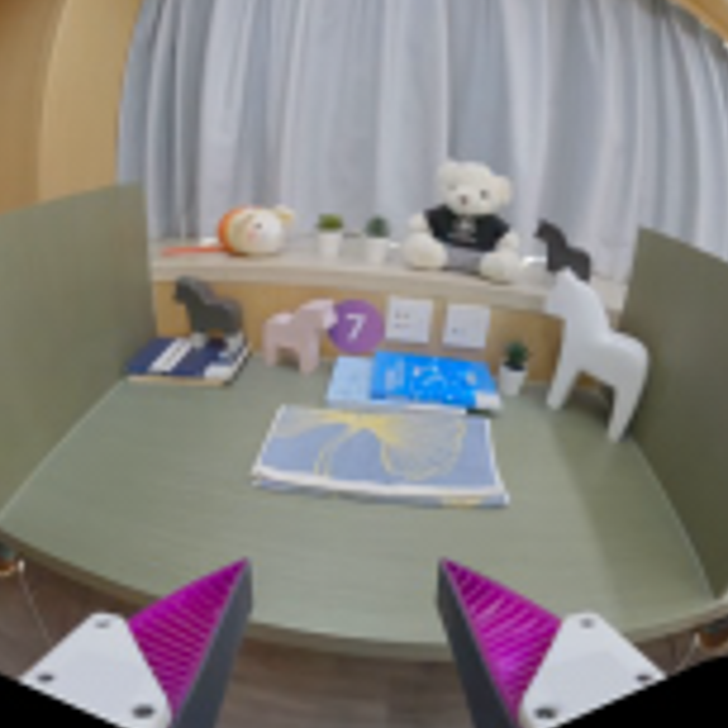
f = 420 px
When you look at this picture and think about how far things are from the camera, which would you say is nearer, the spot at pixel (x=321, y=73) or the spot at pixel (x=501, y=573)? The spot at pixel (x=501, y=573).
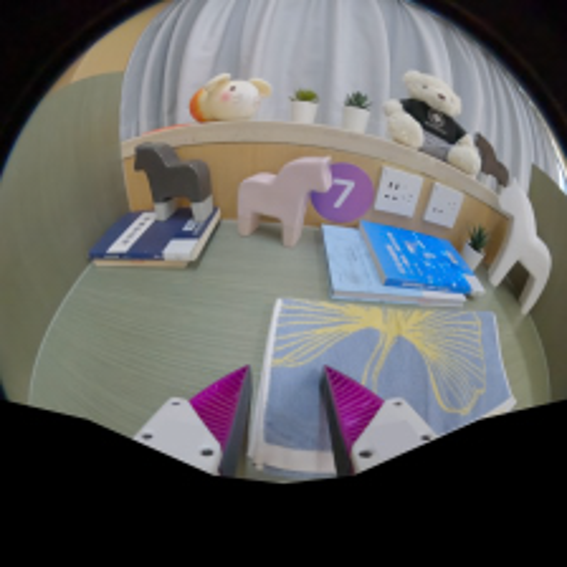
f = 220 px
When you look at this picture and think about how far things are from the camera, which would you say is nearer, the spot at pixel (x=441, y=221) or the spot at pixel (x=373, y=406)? The spot at pixel (x=373, y=406).
